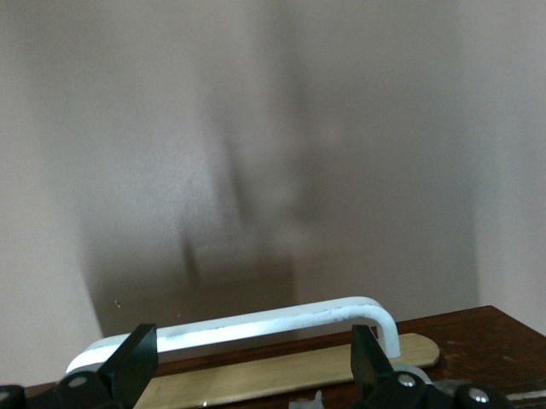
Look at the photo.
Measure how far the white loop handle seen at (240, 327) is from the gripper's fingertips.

0.8 cm

